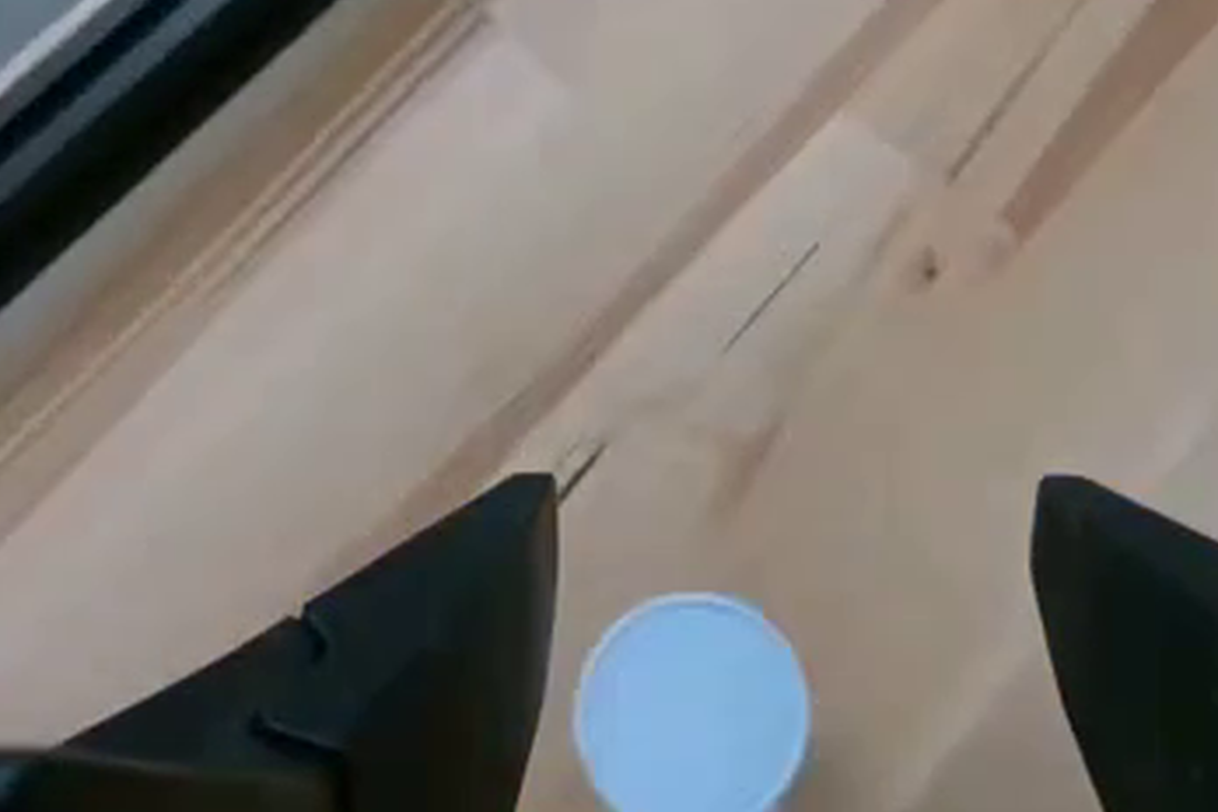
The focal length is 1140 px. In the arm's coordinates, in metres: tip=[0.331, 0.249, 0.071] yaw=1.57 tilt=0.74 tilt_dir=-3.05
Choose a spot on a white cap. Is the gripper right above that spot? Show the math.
White cap: at (694, 715)
Spot straight below the gripper: (821, 640)
Offset right in the picture ≈ -0.014 m
Offset up in the picture ≈ -0.016 m
Picture right, in the arm's axes = (cos(yaw), sin(yaw)) = (cos(1.57), sin(1.57)) = (0.001, 1.000)
Picture up, in the arm's axes = (-sin(yaw), cos(yaw)) = (-1.000, 0.001)
Move = offset right × picture right + offset up × picture up = -0.014 × (0.001, 1.000) + (-0.016) × (-1.000, 0.001) = (0.016, -0.014) m
Goal = tip + move = (0.331, 0.249) + (0.016, -0.014) = (0.347, 0.235) m
Length of the move = √(0.016² + (-0.014)²) = 0.021 m
Lined up (within 0.02 m)? 0.021 ≥ 0.02, so no
